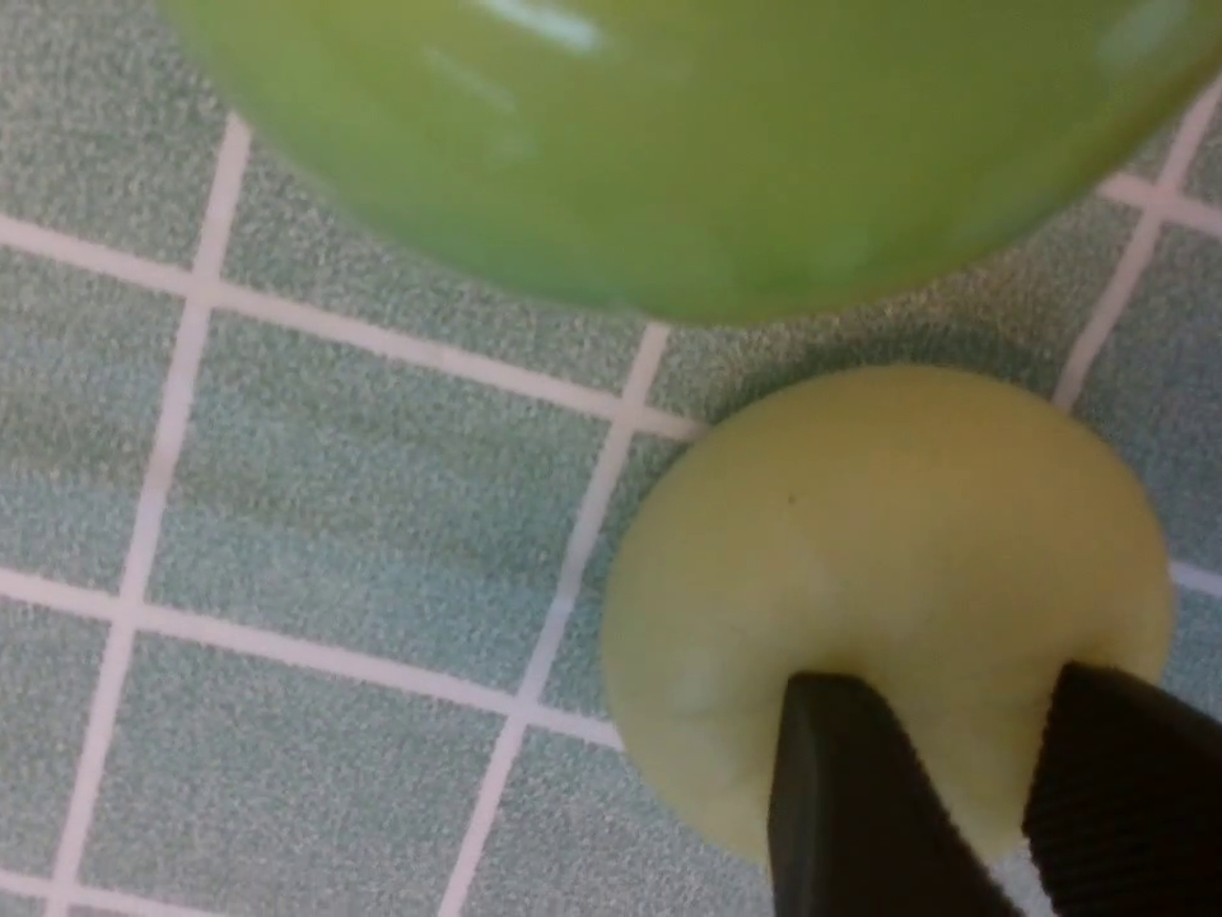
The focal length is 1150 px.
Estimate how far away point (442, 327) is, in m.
0.12
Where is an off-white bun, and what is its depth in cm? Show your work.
Location: (895, 536)
Edge pixels: (605, 615), (1171, 612)
Apparent size = √((1171 − 605)² + (615 − 612)²) = 566 px
True size ≈ 5.8 cm
Depth = focal length × true size / apparent size = 1150 × 5.8 / 566 = 11.8 cm
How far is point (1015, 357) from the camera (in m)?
0.13
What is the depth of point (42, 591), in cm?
13.1
